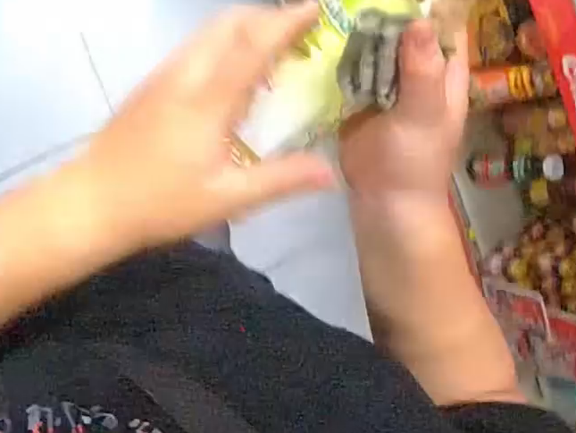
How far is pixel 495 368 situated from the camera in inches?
14.44

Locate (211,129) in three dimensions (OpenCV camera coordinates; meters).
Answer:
(-0.035, -0.039, 0.246)

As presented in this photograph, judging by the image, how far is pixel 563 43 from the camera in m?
0.608

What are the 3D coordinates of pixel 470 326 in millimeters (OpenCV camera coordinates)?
(115, 74, 335)

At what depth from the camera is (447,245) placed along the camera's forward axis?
0.997ft

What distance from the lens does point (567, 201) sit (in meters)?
1.021

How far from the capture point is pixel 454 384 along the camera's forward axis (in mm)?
351

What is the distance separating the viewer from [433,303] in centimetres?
31.9

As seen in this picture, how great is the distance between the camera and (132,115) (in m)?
0.242

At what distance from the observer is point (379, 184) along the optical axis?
0.955ft

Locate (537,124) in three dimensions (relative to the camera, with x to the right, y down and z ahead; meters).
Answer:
(0.474, -0.164, 0.957)

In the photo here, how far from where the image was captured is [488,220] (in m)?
1.002
